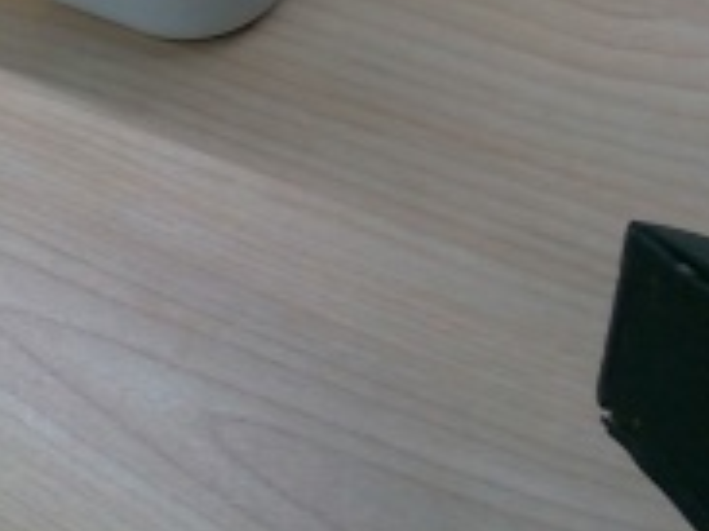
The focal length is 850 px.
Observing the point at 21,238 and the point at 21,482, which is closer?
the point at 21,482

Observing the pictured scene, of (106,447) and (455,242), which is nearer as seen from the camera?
(106,447)

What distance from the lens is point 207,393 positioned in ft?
0.52

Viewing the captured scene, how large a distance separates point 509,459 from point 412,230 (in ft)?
0.16

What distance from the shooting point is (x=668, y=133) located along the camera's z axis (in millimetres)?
194

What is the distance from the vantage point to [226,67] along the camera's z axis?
0.632 feet

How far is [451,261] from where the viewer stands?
17.5 cm

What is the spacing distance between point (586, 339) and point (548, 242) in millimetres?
21

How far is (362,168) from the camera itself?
18.3 cm

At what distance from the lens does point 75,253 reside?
0.17 metres

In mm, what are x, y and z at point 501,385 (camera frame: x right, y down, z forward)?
(26, 22, 165)

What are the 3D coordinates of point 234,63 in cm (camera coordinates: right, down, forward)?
(-2.8, -4.7, 19.3)

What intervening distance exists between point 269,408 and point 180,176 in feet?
0.18

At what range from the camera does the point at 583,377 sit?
167 millimetres

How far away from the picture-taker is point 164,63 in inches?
7.54

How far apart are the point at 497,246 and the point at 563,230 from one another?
1.4cm

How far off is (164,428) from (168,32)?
0.297 feet

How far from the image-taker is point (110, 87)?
0.19 m

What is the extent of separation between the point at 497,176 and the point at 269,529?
3.40 inches

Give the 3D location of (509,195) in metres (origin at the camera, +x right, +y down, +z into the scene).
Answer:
(0.031, -0.015, 0.183)
